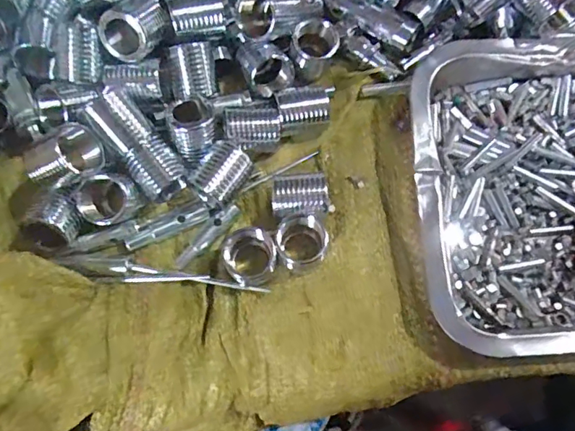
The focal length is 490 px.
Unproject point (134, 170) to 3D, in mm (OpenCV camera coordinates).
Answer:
(-89, -26, 286)

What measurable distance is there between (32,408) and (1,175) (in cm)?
15.7

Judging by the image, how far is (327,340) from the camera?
27.8cm

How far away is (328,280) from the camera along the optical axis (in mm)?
291

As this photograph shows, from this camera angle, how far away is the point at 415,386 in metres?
0.28

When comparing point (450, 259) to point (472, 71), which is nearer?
point (450, 259)

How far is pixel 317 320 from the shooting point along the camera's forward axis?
28.2 centimetres

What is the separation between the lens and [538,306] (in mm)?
277

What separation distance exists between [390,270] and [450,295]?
1.48 inches

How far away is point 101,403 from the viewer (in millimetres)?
256

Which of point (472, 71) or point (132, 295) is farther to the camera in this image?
point (472, 71)

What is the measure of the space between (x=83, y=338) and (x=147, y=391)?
4.4 cm

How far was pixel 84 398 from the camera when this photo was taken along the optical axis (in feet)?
0.83

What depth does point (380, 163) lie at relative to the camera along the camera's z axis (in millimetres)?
313

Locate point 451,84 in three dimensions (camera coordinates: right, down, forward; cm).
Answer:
(10.5, -8.3, 31.4)

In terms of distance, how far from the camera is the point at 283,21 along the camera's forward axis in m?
0.31

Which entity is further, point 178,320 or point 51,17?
point 51,17

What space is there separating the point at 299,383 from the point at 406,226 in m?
0.11

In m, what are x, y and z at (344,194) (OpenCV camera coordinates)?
(0.036, -0.013, 0.306)

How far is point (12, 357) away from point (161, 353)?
0.07 metres
